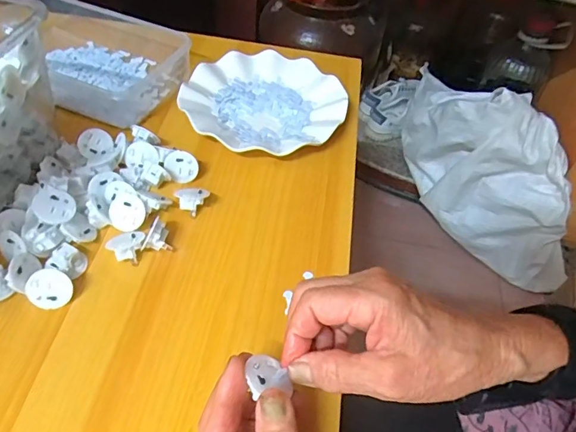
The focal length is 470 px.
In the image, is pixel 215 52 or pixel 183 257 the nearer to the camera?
pixel 183 257

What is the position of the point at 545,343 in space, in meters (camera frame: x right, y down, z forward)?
(0.151, 0.075, 0.275)

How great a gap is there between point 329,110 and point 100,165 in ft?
0.840

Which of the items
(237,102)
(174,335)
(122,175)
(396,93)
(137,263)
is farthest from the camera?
(396,93)

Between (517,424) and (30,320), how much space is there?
39.6cm

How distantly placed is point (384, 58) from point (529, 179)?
64.3 cm

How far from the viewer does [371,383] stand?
0.842 feet

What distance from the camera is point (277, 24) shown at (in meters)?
1.166

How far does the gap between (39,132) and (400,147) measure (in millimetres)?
933

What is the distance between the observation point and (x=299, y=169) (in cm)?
49.7

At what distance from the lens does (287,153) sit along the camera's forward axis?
48.6 cm

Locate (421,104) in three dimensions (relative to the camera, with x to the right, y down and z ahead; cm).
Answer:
(31.8, -26.5, 111.5)

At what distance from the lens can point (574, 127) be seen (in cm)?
113.1

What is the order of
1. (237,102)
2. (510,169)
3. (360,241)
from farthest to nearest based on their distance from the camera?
(360,241), (510,169), (237,102)

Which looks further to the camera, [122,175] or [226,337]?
[122,175]

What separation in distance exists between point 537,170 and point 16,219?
36.71 inches

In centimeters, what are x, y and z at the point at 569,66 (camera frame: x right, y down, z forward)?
(64.8, -34.4, 108.0)

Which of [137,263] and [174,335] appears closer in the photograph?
[174,335]

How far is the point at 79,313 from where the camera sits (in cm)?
36.8

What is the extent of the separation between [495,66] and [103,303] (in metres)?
1.166

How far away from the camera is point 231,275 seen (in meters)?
0.406

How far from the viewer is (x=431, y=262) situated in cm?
111.3

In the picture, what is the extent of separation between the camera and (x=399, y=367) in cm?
25.4
